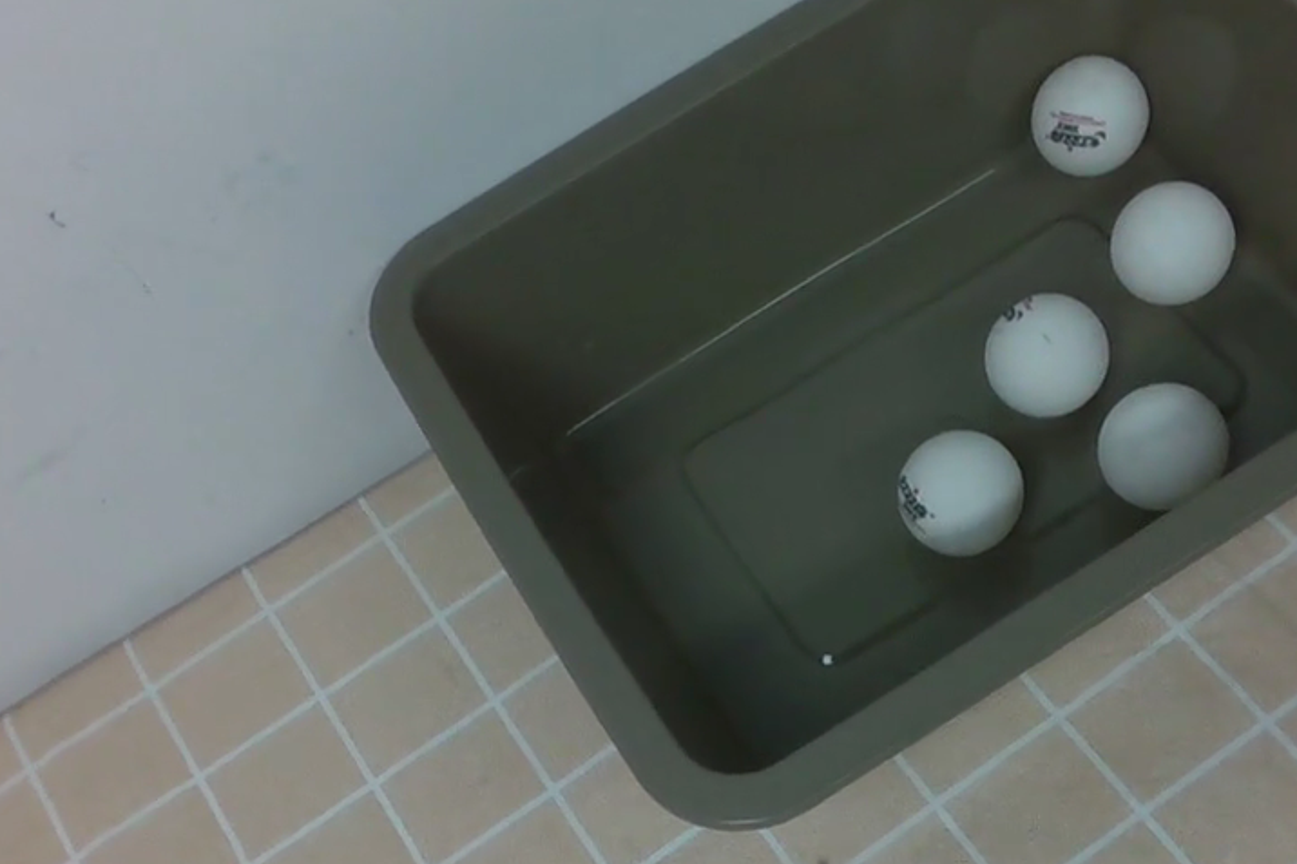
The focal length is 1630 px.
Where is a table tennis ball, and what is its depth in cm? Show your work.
Pixel: (959, 480)
Endpoints: (899, 493), (1022, 493)
Size in the image = 1022 - 899 = 123 px
Physical size ≈ 3.9 cm
Distance from the camera = focal length · physical size / size in the image = 1630 · 3.9 / 123 = 51.7 cm
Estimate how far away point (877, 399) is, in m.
0.568
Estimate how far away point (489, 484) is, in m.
0.477
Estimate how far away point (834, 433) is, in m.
0.566
